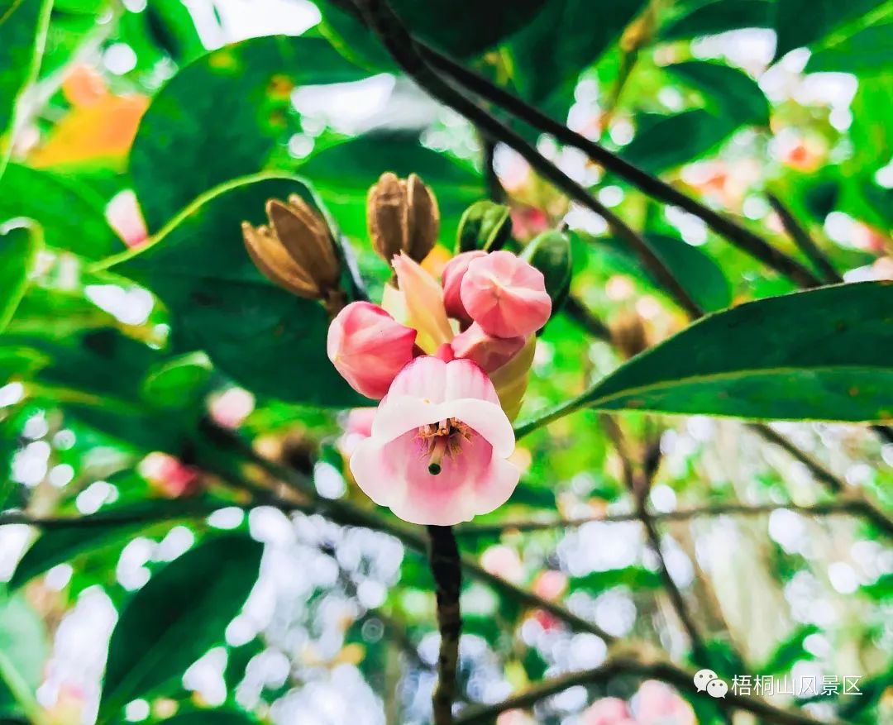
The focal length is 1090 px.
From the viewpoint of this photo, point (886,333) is 0.094 m away.
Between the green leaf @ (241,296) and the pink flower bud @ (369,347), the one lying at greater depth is the green leaf.
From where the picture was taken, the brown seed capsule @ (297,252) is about 0.106 m away.
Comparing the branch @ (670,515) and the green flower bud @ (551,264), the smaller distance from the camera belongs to the green flower bud.
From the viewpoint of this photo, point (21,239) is 0.116 m away.
